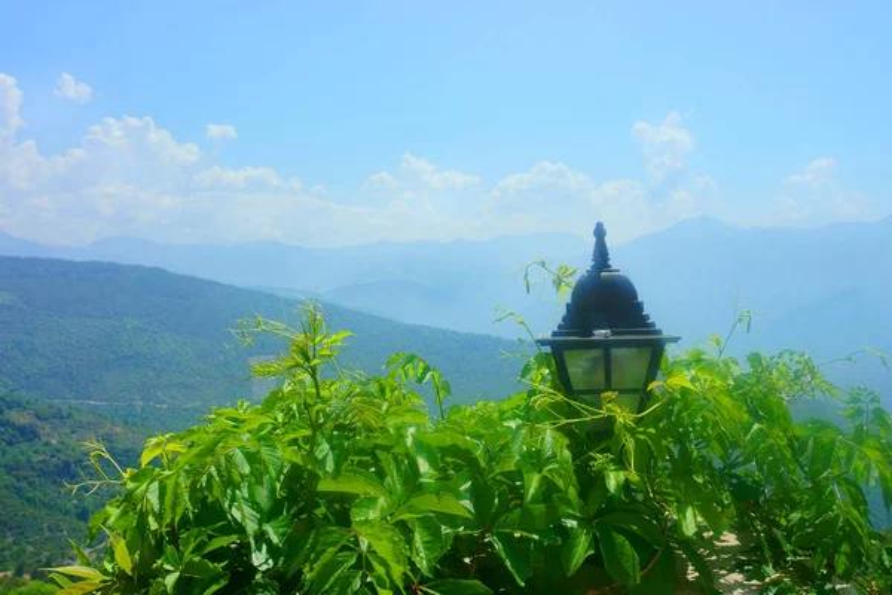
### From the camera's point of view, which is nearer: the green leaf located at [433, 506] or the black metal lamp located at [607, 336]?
The green leaf

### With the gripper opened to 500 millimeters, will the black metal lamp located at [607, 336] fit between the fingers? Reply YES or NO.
YES

